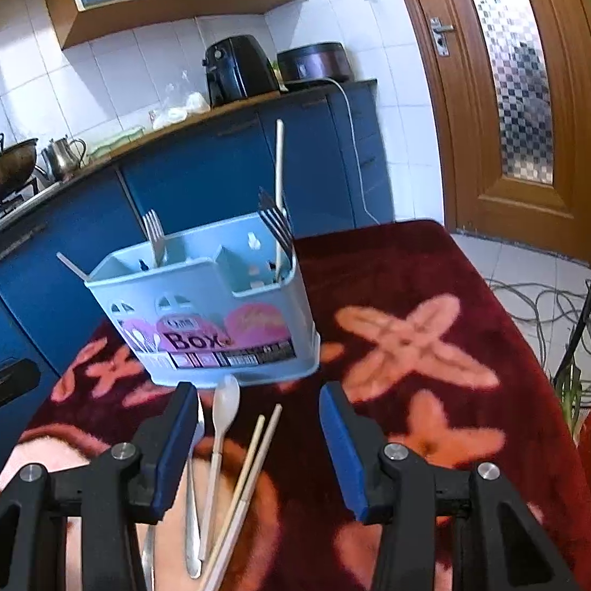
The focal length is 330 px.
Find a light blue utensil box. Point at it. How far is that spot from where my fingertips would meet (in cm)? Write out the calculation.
Where the fingertips would meet: pixel (259, 397), depth: about 12.9 cm
Light blue utensil box: pixel (201, 318), depth: about 26.0 cm
Ahead = object depth - fingertip depth = 26.0 - 12.9 = 13.1 cm
Right of the fingertips: about -4.6 cm
Down from the fingertips: about -2.7 cm
Distance = sqrt(ahead^2 + right^2 + down^2) = sqrt(13.1^2 + (-4.6)^2 + (-2.7)^2) = 14.1 cm
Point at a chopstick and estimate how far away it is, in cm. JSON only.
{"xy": [260, 421], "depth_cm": 25.1}
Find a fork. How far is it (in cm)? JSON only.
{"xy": [192, 529], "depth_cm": 19.2}
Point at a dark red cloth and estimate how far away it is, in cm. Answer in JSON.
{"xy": [405, 277], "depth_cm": 36.0}
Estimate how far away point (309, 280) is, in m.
0.420
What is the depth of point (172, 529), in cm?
19.6
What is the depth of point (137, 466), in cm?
7.3
